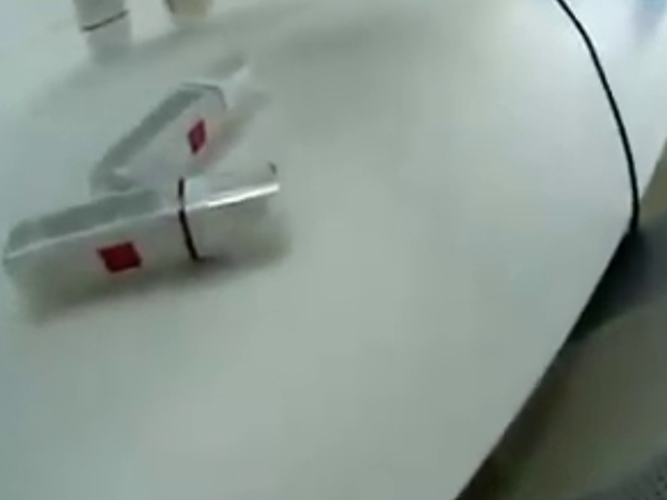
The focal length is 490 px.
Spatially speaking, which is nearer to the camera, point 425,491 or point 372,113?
point 425,491

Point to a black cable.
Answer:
(603, 79)

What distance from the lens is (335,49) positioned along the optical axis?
350 millimetres

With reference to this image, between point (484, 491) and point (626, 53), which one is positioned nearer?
point (484, 491)

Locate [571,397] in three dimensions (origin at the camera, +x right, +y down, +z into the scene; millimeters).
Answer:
(93, 54, 166)

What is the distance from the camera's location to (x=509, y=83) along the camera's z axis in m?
0.33

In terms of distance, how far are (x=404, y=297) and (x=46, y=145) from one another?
0.810ft

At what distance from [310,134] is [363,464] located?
18.3cm

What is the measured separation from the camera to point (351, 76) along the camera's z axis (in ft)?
1.04

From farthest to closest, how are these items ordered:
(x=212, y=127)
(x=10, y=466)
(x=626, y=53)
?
(x=626, y=53)
(x=212, y=127)
(x=10, y=466)

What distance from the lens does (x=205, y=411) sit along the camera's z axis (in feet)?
0.51

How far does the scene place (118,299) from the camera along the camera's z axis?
0.19 m

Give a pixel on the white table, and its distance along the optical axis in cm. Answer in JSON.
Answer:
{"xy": [342, 349], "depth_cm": 17.3}

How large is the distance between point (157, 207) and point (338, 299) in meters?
0.08

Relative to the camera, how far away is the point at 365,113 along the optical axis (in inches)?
11.14

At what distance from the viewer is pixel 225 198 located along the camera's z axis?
18.9 cm

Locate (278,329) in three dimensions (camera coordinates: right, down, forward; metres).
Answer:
(-0.020, 0.029, 0.178)

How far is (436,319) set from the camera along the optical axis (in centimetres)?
18.3

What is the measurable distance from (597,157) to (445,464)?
22.2 cm
